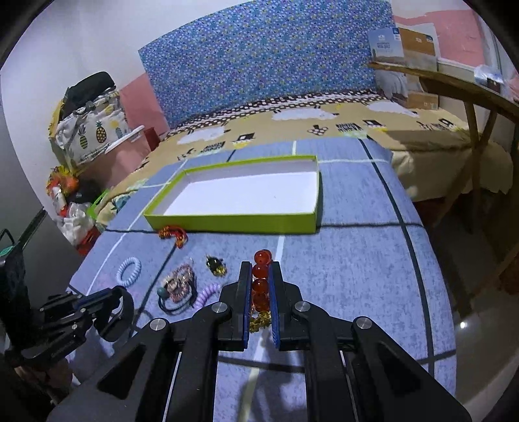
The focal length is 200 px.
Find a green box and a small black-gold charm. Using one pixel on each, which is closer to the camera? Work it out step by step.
Green box: at (200, 198), depth ≈ 35.8 cm
Small black-gold charm: at (215, 264), depth ≈ 22.2 cm
Comparison: 22.2 < 35.8
Answer: small black-gold charm
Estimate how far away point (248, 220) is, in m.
0.242
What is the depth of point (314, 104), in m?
1.050
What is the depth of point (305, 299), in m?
0.175
